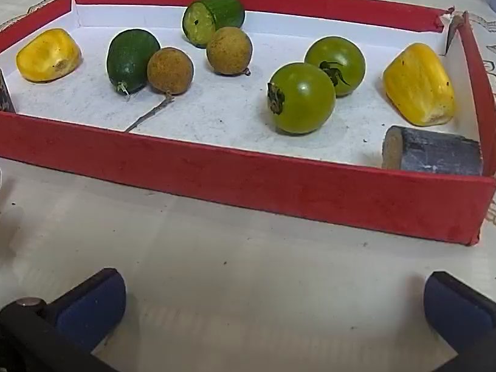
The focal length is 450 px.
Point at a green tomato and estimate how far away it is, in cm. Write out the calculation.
Location: (300, 89)
Endpoints: (301, 62), (301, 134)
Size in the image = 134 - 62 = 72 px
Actual size ~ 3.5 cm
Depth = focal length * actual size / size in the image = 450 * 3.5 / 72 = 21.9 cm
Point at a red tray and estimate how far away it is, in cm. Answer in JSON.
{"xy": [395, 201], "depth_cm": 16.2}
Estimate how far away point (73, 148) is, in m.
0.188
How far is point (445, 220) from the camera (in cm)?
16.3
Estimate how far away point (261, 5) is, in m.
0.321
